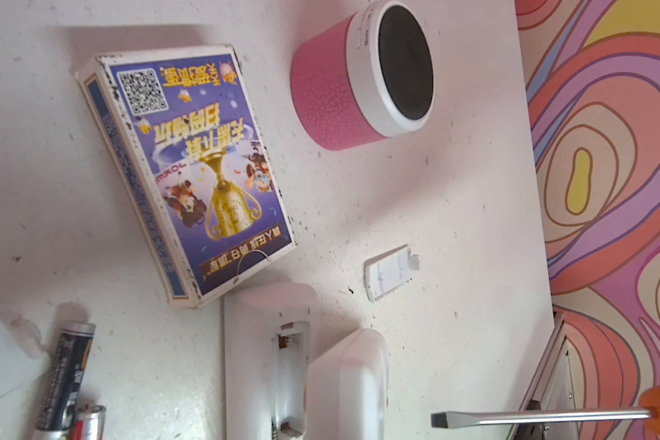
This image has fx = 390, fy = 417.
The span of the small printed box from edge to edge is 2.3 inches.
The breadth of the pink speaker is about 3.1 inches.
